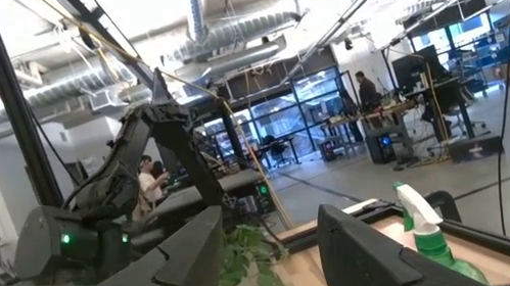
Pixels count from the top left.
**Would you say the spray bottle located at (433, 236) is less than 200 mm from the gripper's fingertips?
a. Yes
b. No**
b. No

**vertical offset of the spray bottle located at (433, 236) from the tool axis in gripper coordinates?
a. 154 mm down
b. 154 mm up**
a. 154 mm down

